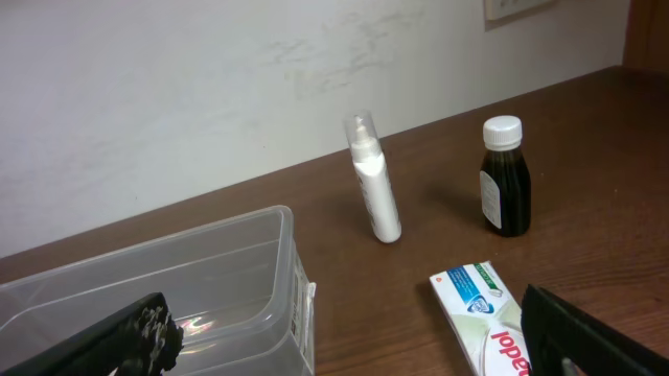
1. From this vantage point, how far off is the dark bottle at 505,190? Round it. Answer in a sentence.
The estimated depth of the dark bottle at 505,190 from the camera is 30cm.
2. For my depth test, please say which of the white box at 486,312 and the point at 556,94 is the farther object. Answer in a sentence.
For the white box at 486,312 versus the point at 556,94, the deeper object is the point at 556,94.
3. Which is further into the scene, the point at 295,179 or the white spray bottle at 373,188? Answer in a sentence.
Between the point at 295,179 and the white spray bottle at 373,188, the more distant from the lens is the point at 295,179.
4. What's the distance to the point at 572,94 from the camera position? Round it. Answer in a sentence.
The z-distance from the camera to the point at 572,94 is 55cm.
